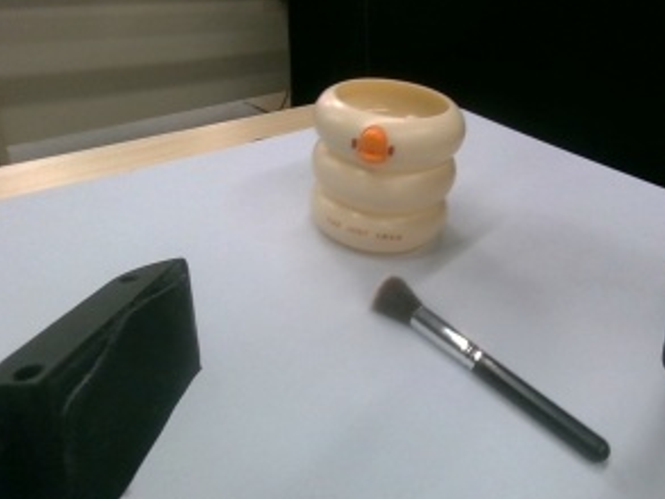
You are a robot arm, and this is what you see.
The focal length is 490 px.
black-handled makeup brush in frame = YES.
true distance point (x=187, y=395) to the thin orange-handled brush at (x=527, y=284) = Not found.
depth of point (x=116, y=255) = 12.9 in.
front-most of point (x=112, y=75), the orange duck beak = The orange duck beak.
